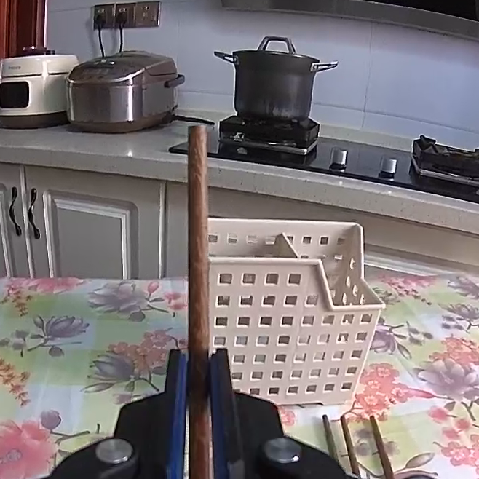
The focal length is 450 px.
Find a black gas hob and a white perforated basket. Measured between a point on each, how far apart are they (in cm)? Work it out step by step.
Black gas hob: pixel (336, 157), depth: about 84.6 cm
White perforated basket: pixel (292, 302), depth: about 33.3 cm
Gap in the image plane: about 30.3 cm
Depth gap = 84.6 - 33.3 = 51.3 cm
Straight-line distance = sqrt(gap in the image plane^2 + depth gap^2) = sqrt(30.3^2 + 51.3^2) = 59.6 cm
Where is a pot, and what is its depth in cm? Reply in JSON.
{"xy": [271, 82], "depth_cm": 95.1}
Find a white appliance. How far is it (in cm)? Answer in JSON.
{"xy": [33, 82], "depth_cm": 117.7}
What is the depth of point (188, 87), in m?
1.392
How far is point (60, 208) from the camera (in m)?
1.027
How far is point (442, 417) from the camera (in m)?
0.363
